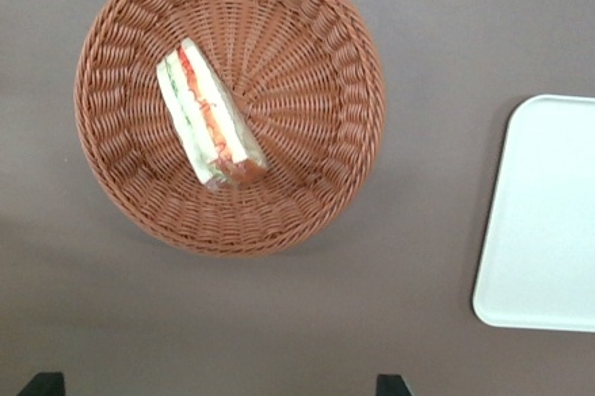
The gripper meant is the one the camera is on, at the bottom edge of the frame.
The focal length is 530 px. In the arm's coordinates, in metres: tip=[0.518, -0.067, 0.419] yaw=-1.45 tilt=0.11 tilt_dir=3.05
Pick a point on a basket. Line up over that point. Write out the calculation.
Basket: at (285, 40)
Spot straight below the gripper: (257, 170)
Offset right in the image ≈ 0.027 m
Offset up in the image ≈ 0.118 m
Image right, in the arm's axes = (cos(yaw), sin(yaw)) = (cos(-1.45), sin(-1.45)) = (0.121, -0.993)
Image up, in the arm's axes = (-sin(yaw), cos(yaw)) = (0.993, 0.121)
Move = offset right × image right + offset up × image up = 0.027 × (0.121, -0.993) + 0.118 × (0.993, 0.121) = (0.120, -0.013) m
Target = tip + move = (0.518, -0.067) + (0.120, -0.013) = (0.638, -0.080) m
Length of the move = √(0.120² + (-0.013)²) = 0.121 m
Lined up already (within 0.02 m)? 0.121 ≥ 0.02, so no
